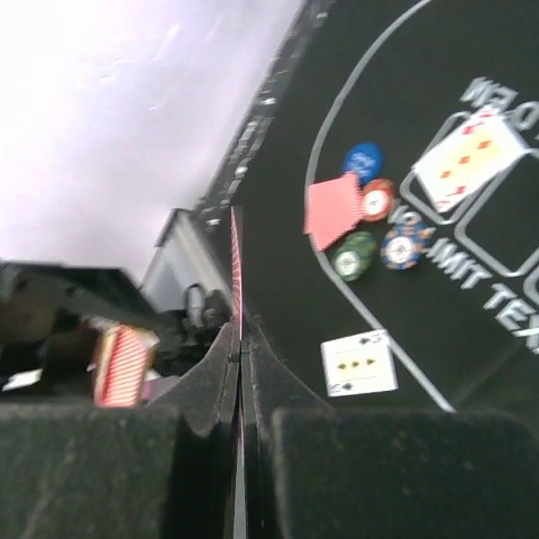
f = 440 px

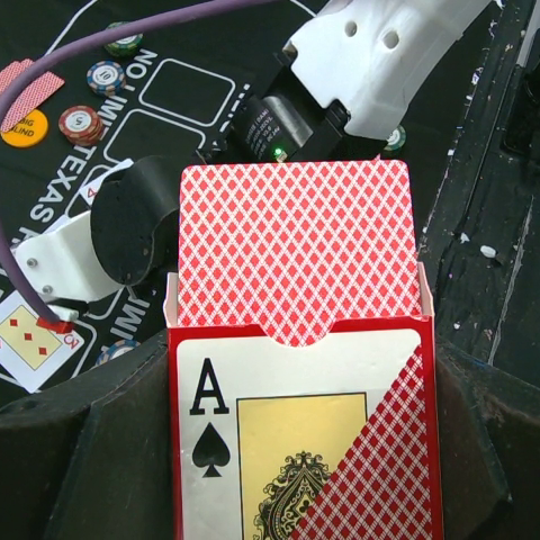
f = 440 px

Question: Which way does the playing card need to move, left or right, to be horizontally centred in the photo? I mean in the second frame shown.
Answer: right

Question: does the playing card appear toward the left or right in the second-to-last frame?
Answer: right

